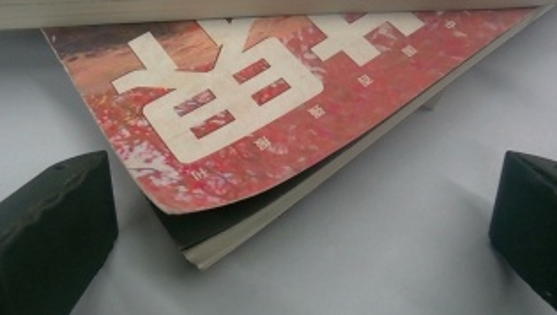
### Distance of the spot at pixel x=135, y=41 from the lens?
9.3 centimeters.

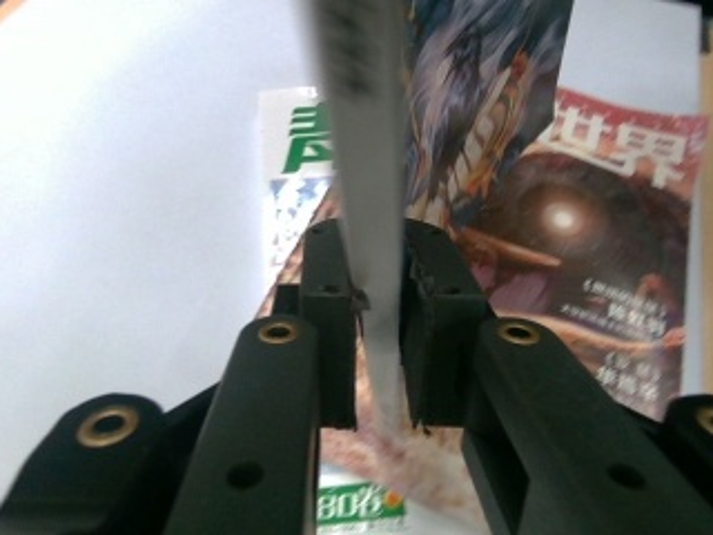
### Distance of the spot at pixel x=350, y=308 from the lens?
8.4 centimeters.

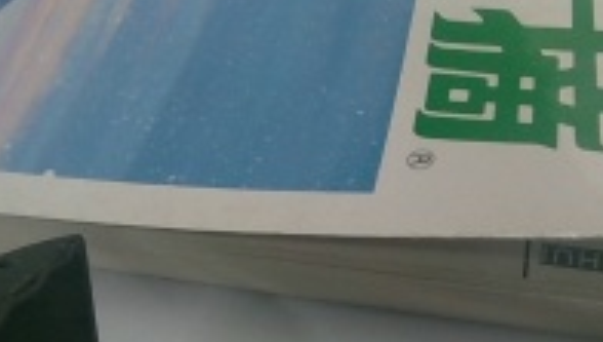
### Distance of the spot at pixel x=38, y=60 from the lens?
12.5 centimeters.

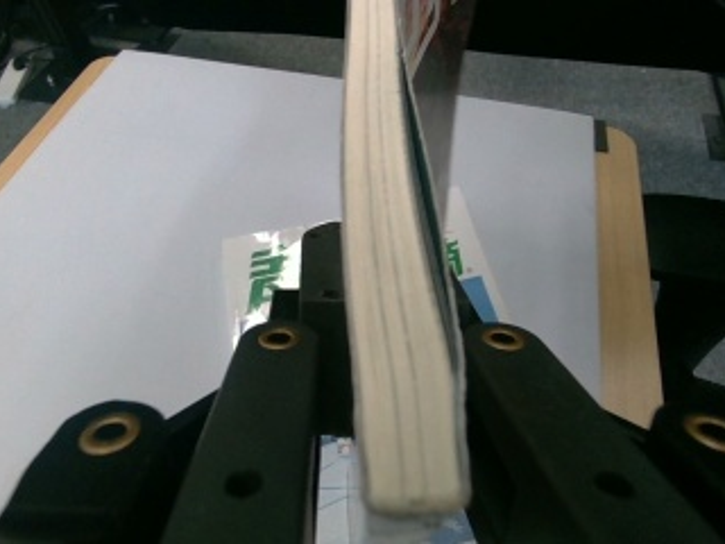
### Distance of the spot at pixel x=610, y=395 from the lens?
34.6 centimeters.

